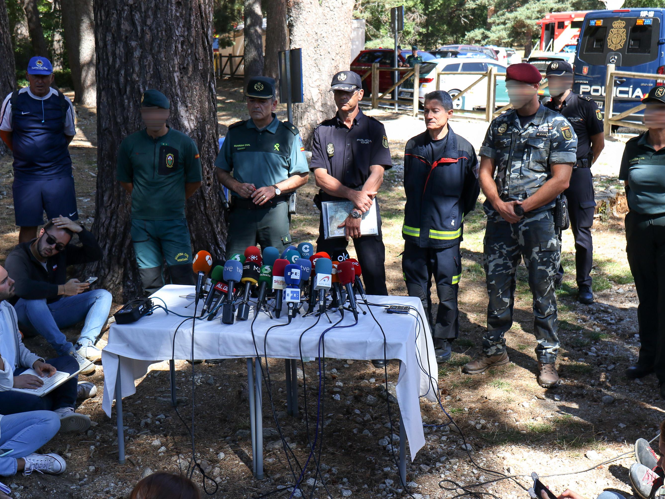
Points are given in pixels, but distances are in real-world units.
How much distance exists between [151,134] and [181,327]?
6.73 feet

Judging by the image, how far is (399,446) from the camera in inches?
147

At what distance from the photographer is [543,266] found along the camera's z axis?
441cm

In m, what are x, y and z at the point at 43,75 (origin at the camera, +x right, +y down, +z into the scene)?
(-2.59, -1.56, 5.78)

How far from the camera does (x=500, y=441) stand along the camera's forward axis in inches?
157

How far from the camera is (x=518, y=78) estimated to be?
13.8 feet

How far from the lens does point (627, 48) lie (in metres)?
13.7

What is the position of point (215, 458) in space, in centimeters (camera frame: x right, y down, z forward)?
(-70, 124, 383)

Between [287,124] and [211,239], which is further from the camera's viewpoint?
[211,239]

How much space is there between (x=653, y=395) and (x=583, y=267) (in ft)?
6.26

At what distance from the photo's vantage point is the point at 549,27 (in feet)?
87.4

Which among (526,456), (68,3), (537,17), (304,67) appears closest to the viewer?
(526,456)

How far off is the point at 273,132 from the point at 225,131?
9.89 metres

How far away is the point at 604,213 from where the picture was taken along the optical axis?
889 centimetres

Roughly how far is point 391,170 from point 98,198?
6.66 meters

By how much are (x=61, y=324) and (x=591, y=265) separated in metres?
4.83

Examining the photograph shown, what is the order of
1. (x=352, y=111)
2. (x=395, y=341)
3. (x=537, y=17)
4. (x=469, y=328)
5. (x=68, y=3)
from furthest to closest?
(x=537, y=17), (x=68, y=3), (x=469, y=328), (x=352, y=111), (x=395, y=341)

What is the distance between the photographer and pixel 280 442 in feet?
13.1

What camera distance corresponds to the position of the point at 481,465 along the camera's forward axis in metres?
3.73

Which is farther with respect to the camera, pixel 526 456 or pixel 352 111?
pixel 352 111

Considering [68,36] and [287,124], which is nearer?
[287,124]

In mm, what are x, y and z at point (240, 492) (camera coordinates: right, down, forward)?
(-501, 1318, 3503)

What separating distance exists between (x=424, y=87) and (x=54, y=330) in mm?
14242
